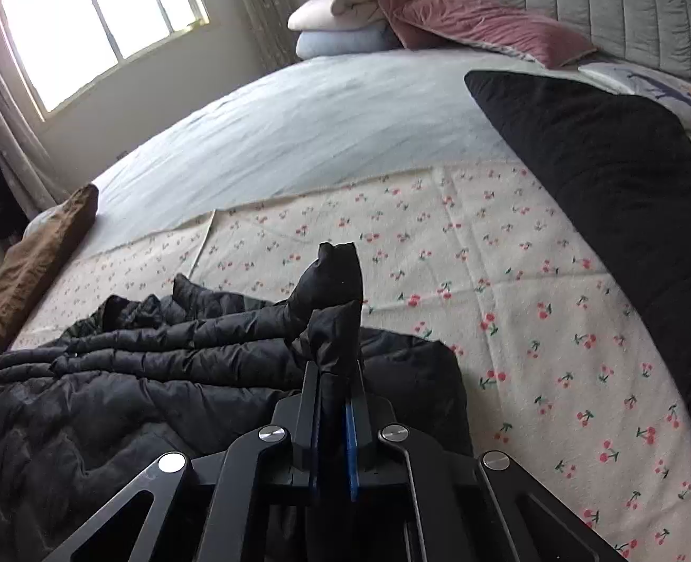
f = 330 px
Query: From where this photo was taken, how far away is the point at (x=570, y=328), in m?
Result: 0.199 m
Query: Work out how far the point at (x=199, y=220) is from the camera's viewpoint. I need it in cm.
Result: 43.7 cm
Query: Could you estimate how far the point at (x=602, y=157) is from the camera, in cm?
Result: 23.7 cm
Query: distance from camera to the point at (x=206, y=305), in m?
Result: 0.259 m
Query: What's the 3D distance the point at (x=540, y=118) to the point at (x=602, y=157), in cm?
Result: 10.8 cm
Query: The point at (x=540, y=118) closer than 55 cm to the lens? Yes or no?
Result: yes
